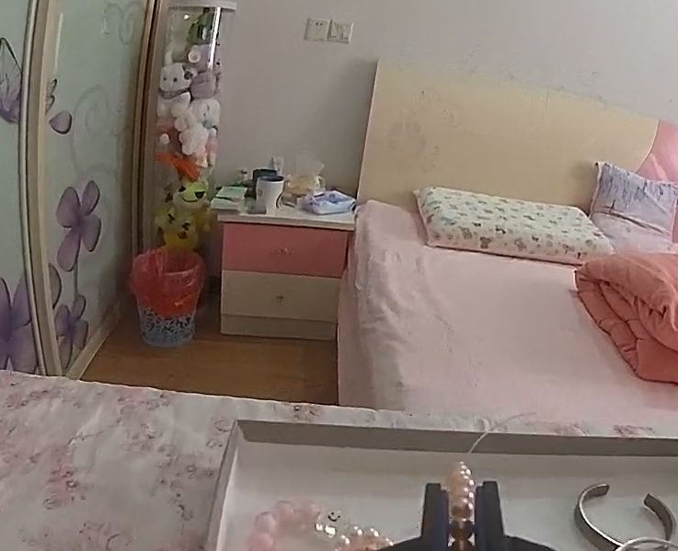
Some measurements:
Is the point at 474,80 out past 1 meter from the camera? yep
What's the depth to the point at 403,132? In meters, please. 2.078 meters
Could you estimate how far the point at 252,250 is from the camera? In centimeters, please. 192.8 centimeters
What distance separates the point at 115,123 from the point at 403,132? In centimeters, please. 105.3 centimeters
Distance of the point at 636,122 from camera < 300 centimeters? yep
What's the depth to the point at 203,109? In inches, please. 75.6 inches
